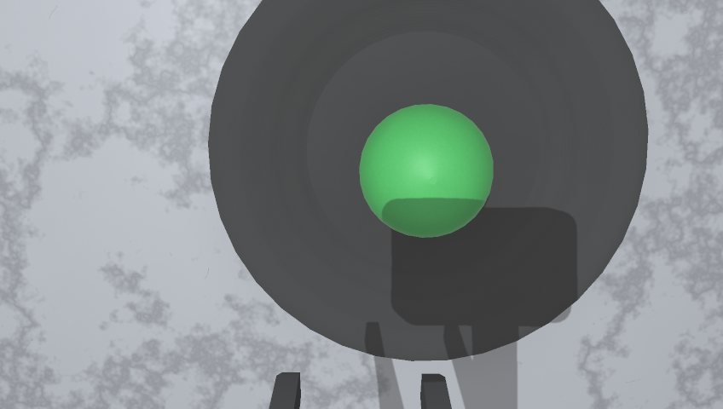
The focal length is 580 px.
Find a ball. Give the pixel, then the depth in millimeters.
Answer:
(426, 170), 220 millimeters

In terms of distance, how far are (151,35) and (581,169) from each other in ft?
0.69

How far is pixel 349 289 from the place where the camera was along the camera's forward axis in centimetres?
27.9

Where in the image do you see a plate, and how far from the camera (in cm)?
[471, 63], 26.7 cm

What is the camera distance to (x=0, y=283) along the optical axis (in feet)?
0.96

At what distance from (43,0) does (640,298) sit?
32.1 centimetres

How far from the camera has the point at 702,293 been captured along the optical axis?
29.0 cm

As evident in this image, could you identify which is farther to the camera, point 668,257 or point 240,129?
point 668,257

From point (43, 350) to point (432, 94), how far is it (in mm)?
236

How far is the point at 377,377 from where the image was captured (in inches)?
11.80

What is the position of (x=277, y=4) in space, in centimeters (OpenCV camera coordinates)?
(-3.6, -8.5, 24.7)

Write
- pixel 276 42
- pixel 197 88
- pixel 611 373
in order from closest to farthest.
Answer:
pixel 276 42 < pixel 197 88 < pixel 611 373

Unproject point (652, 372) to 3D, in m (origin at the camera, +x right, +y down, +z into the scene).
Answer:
(0.150, 0.086, 0.298)

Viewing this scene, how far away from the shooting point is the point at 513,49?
26.3 cm

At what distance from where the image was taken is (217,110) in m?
0.25

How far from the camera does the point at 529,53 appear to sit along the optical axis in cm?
26.2

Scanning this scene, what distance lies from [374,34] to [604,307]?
0.577 feet

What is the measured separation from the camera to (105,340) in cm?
29.7
